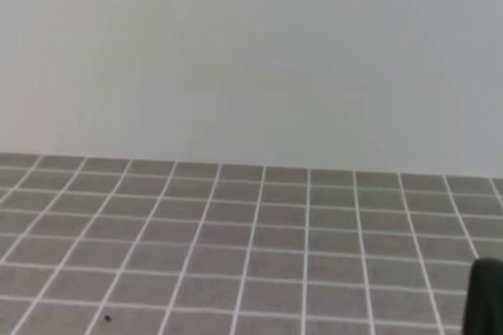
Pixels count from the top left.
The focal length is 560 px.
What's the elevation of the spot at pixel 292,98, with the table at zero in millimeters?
80
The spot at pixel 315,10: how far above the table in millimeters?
169
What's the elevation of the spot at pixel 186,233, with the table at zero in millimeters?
0
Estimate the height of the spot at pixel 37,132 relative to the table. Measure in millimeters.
23
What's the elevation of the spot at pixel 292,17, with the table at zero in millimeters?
161
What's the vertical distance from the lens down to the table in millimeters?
279
